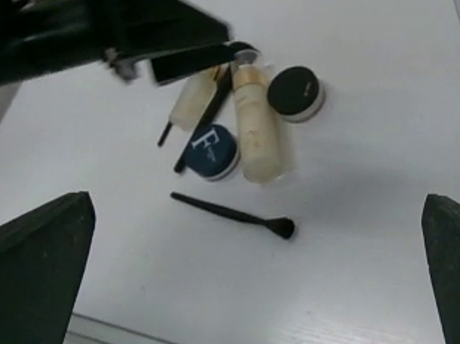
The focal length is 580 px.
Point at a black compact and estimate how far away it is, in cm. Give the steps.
Pixel: (297, 92)
Edges: (278, 76), (316, 114)
Span in pixels = sqrt((316 - 278)^2 + (114 - 76)^2) = 54 px
Real span ≈ 6.5 cm
Distance = focal length * real span / span in pixels = 580 * 6.5 / 54 = 69.8 cm
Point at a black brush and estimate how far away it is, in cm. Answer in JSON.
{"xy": [235, 215], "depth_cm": 63.8}
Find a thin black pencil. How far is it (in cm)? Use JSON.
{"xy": [204, 120], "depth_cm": 72.8}
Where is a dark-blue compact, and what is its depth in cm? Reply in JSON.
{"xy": [212, 151], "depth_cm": 67.2}
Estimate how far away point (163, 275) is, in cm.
64.9
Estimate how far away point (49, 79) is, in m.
0.933
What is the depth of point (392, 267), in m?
0.543
